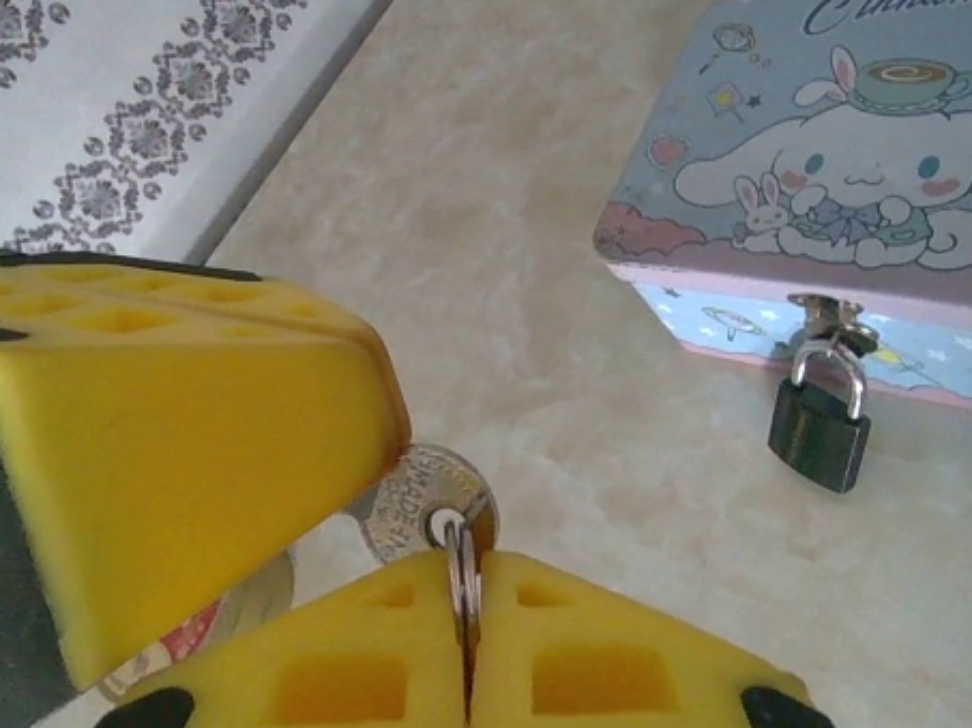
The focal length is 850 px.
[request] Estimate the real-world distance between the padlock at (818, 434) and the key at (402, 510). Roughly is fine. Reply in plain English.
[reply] A string stretched from the padlock at (818, 434) to the key at (402, 510) would measure 22 centimeters.
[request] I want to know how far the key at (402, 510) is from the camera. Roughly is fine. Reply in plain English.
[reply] From the lens, the key at (402, 510) is about 10 centimeters away.
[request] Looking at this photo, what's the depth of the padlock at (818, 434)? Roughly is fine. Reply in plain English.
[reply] In this image, the depth of the padlock at (818, 434) is roughly 28 centimeters.
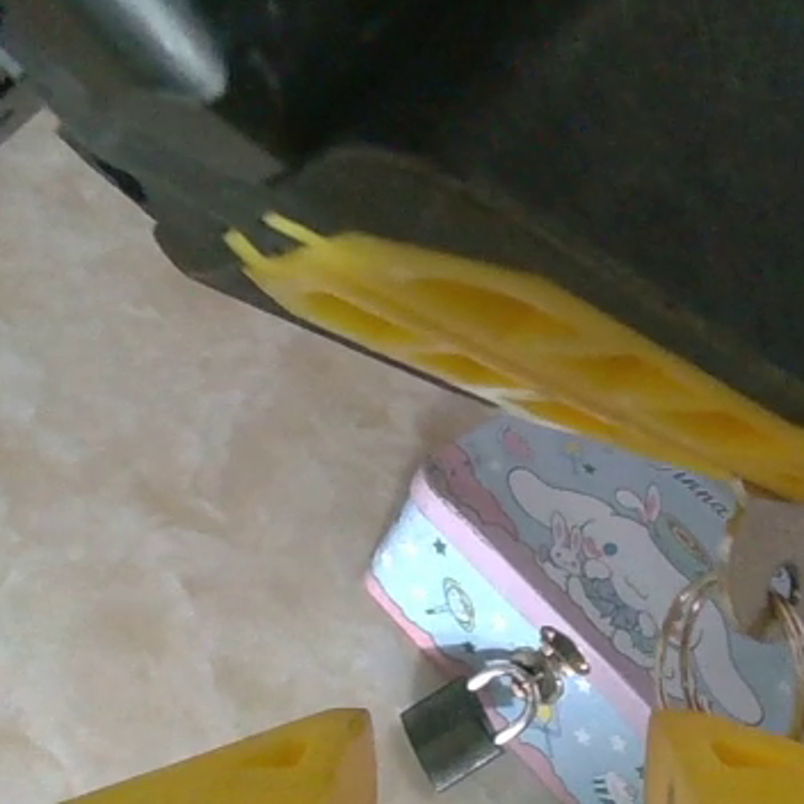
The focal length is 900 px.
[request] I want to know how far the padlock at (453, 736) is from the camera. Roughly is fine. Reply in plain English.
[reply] From the lens, the padlock at (453, 736) is about 33 centimeters away.
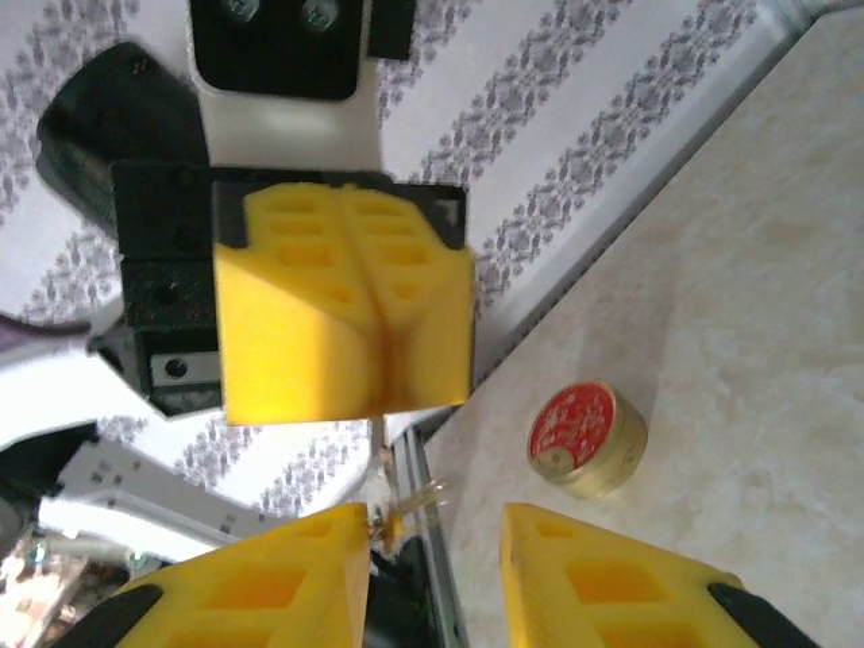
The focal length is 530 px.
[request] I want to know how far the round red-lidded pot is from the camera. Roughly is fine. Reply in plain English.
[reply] From the lens, the round red-lidded pot is about 43 centimeters away.
